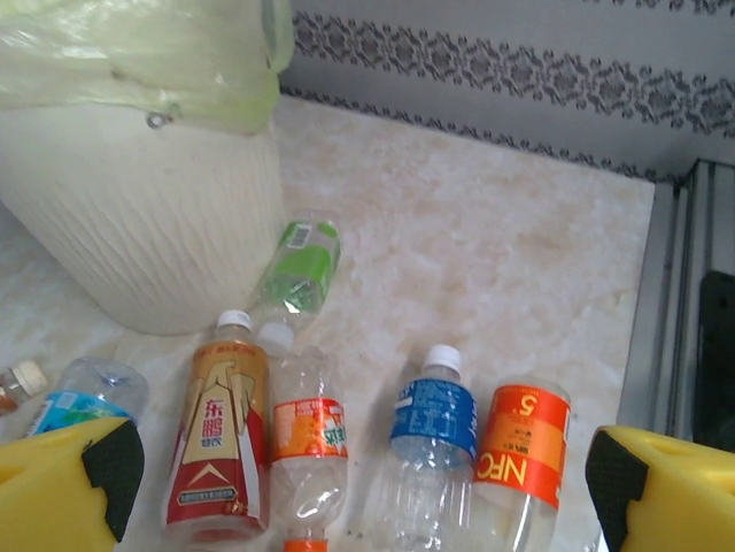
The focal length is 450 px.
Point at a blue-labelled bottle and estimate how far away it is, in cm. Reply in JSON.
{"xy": [422, 514], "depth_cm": 31.2}
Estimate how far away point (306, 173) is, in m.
0.616
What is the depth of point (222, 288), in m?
0.423
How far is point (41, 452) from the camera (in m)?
0.075
